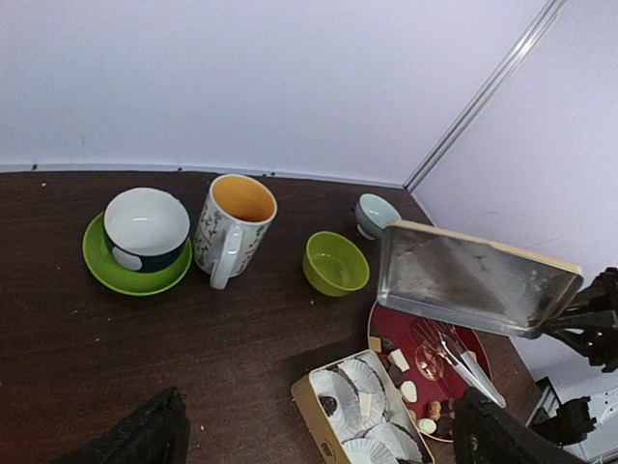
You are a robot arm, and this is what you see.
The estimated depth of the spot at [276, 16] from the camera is 41.9 centimeters.
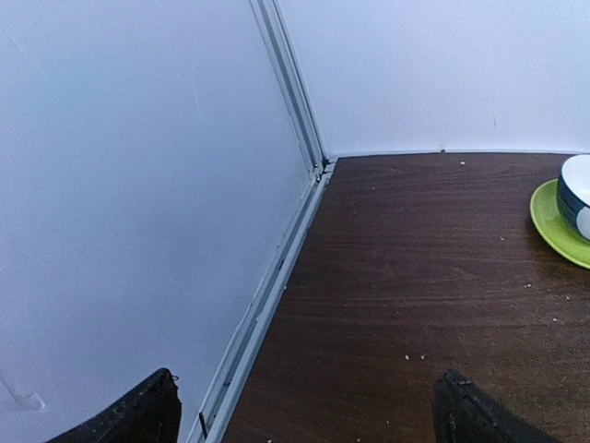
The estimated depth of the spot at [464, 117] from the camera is 41.9 centimeters.
